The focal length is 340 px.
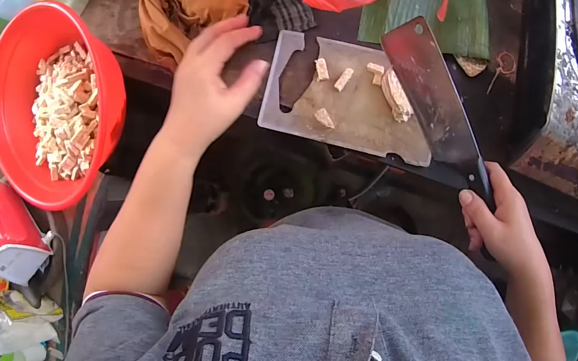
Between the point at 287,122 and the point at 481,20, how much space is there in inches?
12.79

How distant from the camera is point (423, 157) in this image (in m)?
0.423

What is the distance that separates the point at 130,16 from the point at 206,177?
957 millimetres

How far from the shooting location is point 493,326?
0.215 m

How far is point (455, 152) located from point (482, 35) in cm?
21.2

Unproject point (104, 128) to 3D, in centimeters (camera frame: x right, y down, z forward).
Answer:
(-23.4, -6.1, 38.3)

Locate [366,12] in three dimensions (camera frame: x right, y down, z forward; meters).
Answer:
(0.116, -0.236, 0.434)

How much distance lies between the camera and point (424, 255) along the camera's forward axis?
0.254m

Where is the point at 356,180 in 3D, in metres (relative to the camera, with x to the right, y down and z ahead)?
(0.256, 0.005, 1.268)

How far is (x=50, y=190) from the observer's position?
47.2 centimetres

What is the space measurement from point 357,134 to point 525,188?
261 millimetres

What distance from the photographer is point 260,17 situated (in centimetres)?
44.0

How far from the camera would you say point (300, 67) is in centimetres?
44.6

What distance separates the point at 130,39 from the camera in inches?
19.08

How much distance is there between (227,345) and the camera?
0.195 meters

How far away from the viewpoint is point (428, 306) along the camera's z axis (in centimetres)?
22.2

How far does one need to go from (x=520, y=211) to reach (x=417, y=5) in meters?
0.318
